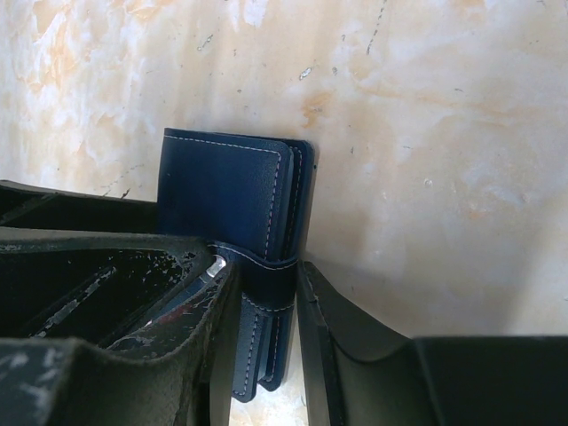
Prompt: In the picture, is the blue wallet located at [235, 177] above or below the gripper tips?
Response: Above.

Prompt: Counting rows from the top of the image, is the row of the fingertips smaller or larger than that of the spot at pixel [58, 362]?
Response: Smaller.

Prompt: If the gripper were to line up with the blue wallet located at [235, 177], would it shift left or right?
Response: Left.

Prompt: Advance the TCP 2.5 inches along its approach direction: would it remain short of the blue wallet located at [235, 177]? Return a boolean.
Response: False

